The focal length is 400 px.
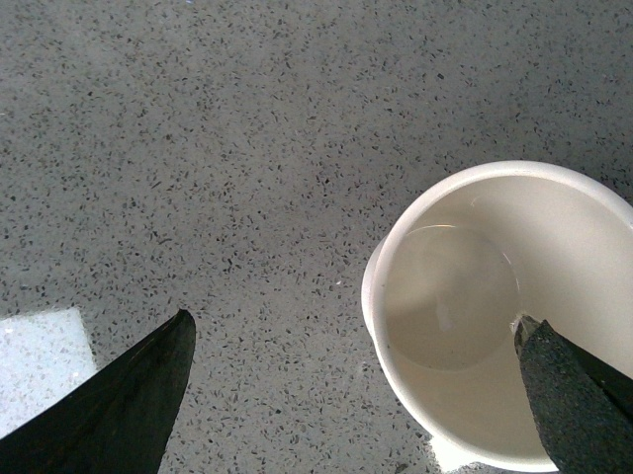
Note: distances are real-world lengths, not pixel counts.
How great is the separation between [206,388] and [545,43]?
0.849 ft

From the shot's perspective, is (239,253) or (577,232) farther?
(239,253)

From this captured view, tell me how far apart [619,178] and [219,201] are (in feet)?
0.69

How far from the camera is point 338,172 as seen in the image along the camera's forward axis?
0.686 feet

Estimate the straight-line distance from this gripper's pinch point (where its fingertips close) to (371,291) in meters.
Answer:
0.02

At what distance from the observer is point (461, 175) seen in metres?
0.12

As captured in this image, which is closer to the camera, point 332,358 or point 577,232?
point 577,232

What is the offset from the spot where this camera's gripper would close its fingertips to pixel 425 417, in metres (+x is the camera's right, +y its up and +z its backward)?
(0.022, -0.028, -0.008)

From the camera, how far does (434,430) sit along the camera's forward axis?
0.359 feet

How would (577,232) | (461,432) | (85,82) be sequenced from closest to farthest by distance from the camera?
(461,432), (577,232), (85,82)

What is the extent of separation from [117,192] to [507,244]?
203 millimetres

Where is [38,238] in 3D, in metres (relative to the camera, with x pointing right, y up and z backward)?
(-0.149, 0.002, -0.209)

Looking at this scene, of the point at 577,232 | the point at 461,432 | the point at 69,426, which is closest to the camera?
the point at 69,426

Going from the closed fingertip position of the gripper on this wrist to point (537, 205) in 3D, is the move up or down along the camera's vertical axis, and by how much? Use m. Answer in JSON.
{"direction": "up", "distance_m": 0.035}

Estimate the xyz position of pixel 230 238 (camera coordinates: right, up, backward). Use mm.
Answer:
(-44, 2, -207)

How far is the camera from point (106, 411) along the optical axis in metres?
0.07

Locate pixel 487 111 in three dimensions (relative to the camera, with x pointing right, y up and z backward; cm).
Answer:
(9.2, 7.1, -21.2)

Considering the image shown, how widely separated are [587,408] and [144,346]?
90 mm

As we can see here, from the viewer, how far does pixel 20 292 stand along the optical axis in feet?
0.68

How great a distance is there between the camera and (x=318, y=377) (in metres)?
0.20

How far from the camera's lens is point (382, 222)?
20.6cm

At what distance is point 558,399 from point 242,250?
154 millimetres

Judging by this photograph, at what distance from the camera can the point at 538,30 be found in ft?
0.71

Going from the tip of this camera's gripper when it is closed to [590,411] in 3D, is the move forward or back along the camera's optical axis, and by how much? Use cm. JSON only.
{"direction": "back", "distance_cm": 2.6}

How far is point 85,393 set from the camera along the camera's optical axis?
0.07 metres

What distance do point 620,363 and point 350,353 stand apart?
0.359ft
